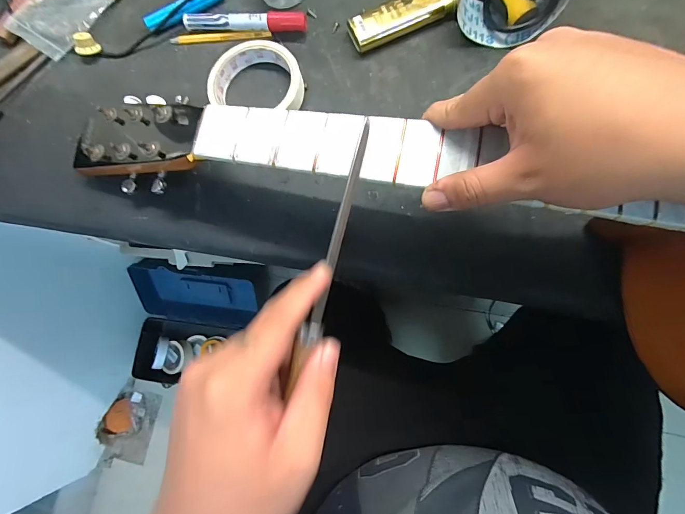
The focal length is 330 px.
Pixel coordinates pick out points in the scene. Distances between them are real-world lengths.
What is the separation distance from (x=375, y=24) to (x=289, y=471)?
0.380 m

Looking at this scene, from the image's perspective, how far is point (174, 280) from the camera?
102.3 centimetres

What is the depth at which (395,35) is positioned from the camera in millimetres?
336

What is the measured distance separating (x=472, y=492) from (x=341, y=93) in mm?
400

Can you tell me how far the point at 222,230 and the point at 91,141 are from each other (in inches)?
5.97

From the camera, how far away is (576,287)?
0.295m

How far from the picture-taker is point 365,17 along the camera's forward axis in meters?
0.331

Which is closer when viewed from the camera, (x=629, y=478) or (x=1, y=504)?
(x=629, y=478)

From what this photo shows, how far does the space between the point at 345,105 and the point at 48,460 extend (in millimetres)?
1180

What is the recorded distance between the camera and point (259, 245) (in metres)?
0.316

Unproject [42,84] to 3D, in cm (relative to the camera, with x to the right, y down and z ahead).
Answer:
(-32.9, -19.0, 37.0)

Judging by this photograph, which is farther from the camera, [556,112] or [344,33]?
[344,33]

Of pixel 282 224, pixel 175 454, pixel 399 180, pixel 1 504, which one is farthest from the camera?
pixel 1 504

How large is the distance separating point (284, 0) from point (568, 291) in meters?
0.434

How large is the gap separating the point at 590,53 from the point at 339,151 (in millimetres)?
146

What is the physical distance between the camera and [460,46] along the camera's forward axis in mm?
333

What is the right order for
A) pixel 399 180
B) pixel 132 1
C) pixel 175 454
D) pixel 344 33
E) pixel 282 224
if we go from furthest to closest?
pixel 132 1, pixel 344 33, pixel 282 224, pixel 399 180, pixel 175 454

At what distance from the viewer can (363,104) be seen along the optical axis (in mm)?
330

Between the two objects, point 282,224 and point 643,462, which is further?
point 643,462

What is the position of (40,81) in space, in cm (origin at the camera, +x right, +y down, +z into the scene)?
(-33.2, -19.3, 37.1)

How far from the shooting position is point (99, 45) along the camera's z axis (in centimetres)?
37.1

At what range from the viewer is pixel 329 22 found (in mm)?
357

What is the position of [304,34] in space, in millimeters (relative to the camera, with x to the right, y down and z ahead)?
(-40, -236, 353)
